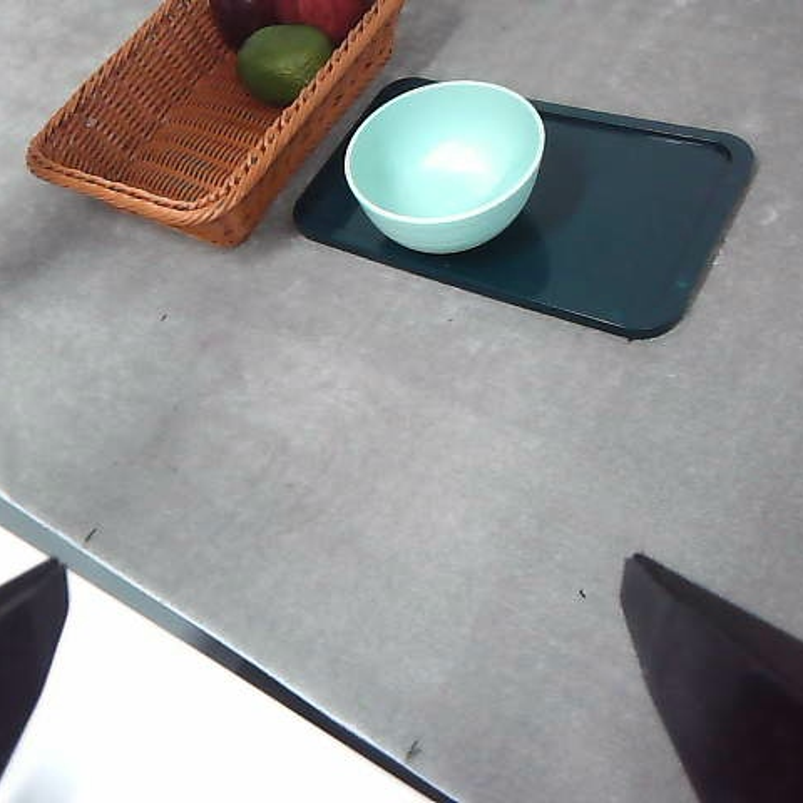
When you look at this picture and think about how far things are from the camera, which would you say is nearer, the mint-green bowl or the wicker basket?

the mint-green bowl

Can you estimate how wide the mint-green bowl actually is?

about 4.8 in

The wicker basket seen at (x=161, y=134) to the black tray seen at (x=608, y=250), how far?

about 14.2 in

